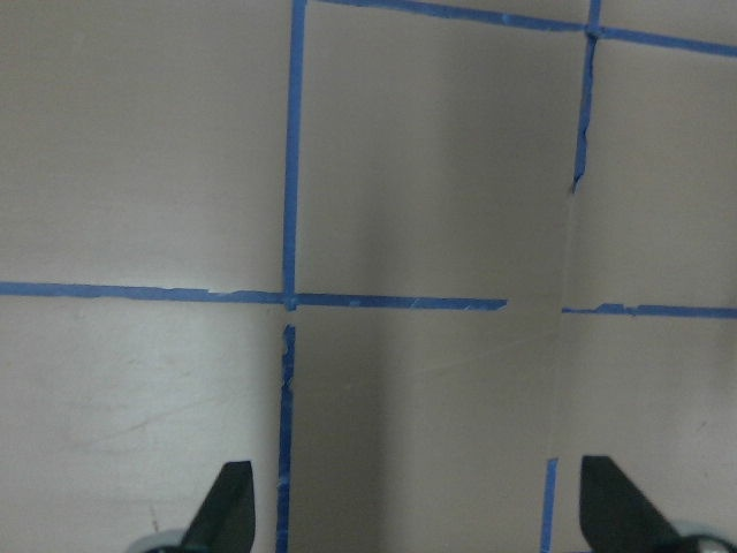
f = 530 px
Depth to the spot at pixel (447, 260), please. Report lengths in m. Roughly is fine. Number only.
0.45
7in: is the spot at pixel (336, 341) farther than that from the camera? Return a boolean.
True
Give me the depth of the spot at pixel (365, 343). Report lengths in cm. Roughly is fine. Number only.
45
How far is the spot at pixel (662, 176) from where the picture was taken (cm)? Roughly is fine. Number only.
48
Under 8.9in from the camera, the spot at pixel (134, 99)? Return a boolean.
False
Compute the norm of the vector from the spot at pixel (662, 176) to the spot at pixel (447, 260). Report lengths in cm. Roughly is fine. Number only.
21
